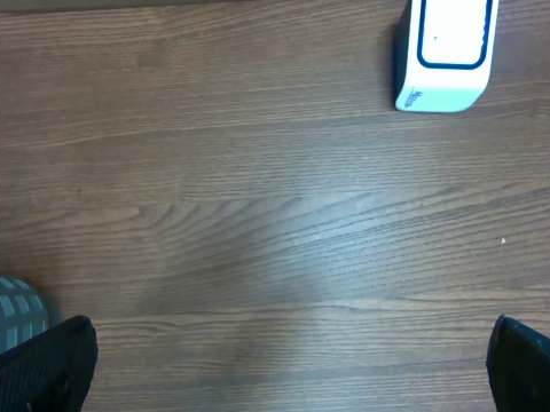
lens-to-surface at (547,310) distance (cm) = 40
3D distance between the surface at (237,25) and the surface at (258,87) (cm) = 9
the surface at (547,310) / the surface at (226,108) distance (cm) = 43
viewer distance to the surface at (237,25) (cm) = 46
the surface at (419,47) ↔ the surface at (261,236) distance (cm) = 26
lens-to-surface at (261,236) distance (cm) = 42
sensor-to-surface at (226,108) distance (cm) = 45
